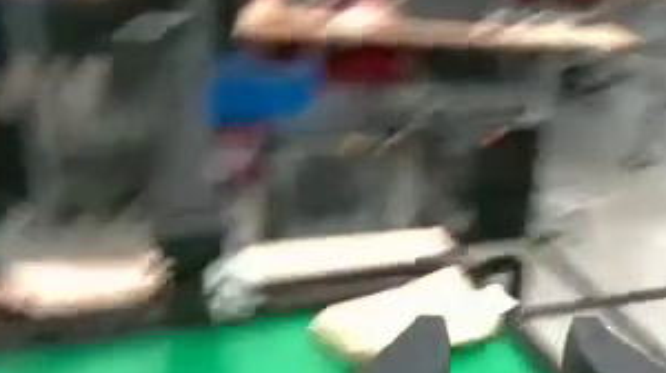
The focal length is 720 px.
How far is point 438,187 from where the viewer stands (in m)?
3.040

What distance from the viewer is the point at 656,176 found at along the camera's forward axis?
357.4 cm

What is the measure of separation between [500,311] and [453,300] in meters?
0.058

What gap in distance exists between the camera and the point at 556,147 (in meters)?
3.817

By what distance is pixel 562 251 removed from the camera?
281.2cm

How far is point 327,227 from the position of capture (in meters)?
2.880

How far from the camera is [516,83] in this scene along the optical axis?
2918mm

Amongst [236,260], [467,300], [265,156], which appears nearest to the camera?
[467,300]

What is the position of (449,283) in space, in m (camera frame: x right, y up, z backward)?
(0.146, -0.120, -0.873)

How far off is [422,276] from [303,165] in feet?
6.108

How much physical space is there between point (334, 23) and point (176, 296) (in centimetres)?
180.6

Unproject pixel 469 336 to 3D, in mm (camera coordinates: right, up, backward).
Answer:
(159, -174, -813)

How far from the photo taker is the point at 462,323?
2.701 feet

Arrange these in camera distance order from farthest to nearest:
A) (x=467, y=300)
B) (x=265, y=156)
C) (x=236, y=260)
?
1. (x=265, y=156)
2. (x=236, y=260)
3. (x=467, y=300)

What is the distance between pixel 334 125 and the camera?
2.742 metres

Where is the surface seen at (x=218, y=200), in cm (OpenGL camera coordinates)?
(-12.2, -1.7, -81.5)

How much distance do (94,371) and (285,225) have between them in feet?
6.764

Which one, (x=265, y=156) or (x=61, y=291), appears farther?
(x=265, y=156)

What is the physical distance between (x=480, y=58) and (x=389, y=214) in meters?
0.729

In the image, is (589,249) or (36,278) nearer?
(36,278)

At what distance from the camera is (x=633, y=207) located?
3.202 meters

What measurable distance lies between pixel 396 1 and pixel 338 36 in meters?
0.371
